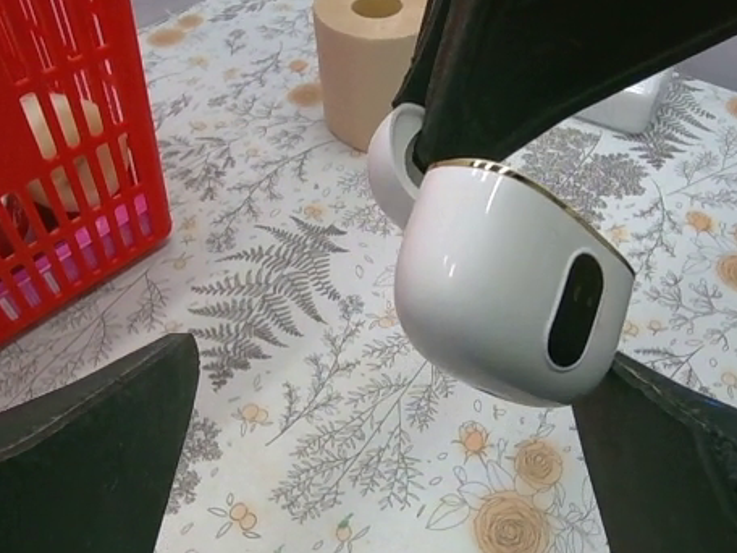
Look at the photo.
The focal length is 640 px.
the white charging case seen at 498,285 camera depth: 9.2 cm
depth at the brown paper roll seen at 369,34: 46.9 cm
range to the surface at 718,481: 8.1 cm
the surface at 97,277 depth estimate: 44.2 cm
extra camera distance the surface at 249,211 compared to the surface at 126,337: 7.8 cm
